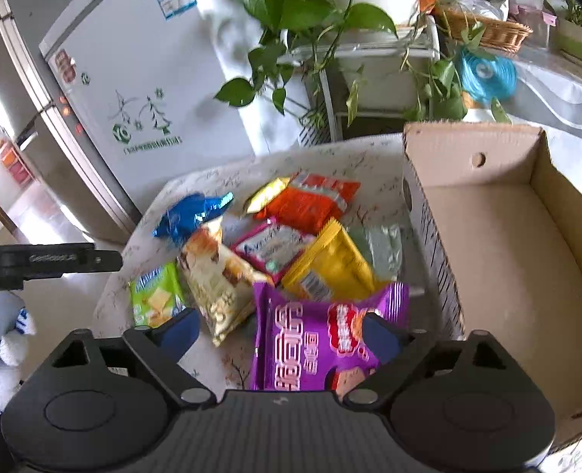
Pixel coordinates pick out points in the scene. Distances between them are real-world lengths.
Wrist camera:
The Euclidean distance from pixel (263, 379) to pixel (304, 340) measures 0.045 metres.
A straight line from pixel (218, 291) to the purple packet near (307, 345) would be 0.092 metres long.
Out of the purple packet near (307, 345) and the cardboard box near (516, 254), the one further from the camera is the cardboard box.
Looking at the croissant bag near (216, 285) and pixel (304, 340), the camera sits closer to pixel (304, 340).
